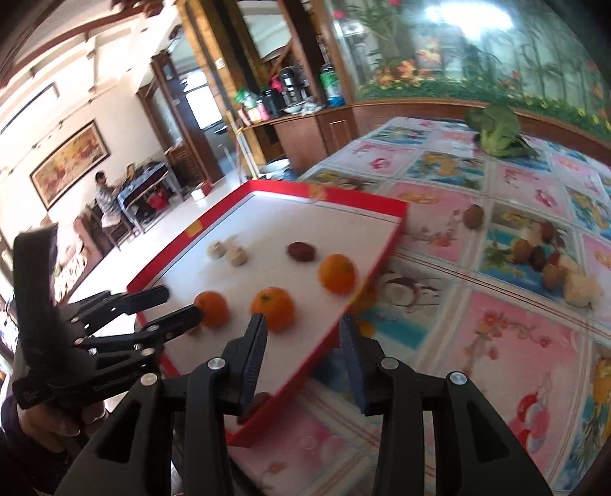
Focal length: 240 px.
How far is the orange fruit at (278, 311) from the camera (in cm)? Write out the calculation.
Real size: about 3.4 cm
Opposite edges: (259, 292), (291, 324)
Size in pixels = sqrt((291 - 259)^2 + (324 - 292)^2) = 45 px
Distance from the camera = focal length * real size / size in pixels = 240 * 3.4 / 45 = 18.1 cm
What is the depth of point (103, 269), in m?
2.582
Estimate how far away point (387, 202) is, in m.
0.231
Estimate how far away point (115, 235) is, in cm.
283.1
